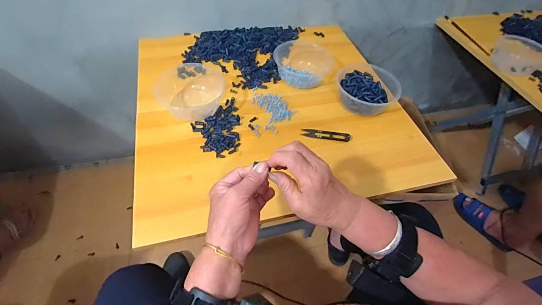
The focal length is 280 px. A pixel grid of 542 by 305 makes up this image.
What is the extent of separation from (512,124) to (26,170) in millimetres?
1824

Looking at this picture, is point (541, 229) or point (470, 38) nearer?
point (470, 38)

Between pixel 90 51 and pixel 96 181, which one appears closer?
pixel 90 51

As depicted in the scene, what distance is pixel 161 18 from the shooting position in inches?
28.72

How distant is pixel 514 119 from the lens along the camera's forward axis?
104.5cm

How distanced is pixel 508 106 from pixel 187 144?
1003 mm

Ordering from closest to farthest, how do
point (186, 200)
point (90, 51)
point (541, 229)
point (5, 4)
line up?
1. point (186, 200)
2. point (5, 4)
3. point (90, 51)
4. point (541, 229)

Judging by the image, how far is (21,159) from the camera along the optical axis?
997 millimetres

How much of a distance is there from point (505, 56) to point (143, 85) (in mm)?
921

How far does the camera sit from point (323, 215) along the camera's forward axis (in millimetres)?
314

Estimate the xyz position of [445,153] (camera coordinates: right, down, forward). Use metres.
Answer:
(0.719, 0.006, 1.147)

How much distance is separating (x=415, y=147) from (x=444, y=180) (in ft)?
0.27

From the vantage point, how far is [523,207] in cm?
92.0

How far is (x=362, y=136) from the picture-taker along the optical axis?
1.877 feet

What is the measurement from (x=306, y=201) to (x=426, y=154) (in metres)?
0.36

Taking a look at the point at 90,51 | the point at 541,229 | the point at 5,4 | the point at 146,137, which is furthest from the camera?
the point at 541,229

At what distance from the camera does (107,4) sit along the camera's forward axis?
67.9 centimetres

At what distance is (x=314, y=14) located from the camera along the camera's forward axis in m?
0.79

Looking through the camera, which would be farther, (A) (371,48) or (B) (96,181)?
(B) (96,181)

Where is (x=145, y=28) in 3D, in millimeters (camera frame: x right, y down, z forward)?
(-336, -331, 742)

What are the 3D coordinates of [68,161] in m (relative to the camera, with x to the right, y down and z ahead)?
(-0.735, 0.034, 1.012)

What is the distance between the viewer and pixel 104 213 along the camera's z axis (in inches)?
36.76

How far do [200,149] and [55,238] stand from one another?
0.69 metres
